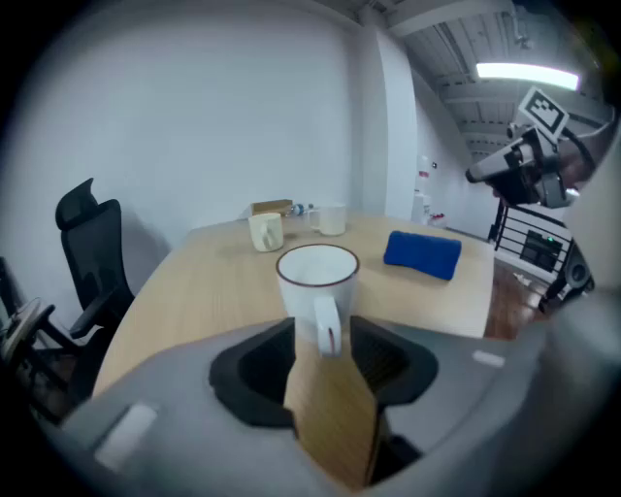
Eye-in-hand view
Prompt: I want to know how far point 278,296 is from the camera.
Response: I'd say 0.228 m.

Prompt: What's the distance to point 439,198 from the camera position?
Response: 2.641 m from the camera.

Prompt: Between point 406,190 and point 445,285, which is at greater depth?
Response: Point 406,190 is farther.

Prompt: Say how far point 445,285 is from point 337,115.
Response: About 1.274 m.

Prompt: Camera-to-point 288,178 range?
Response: Roughly 0.902 m.

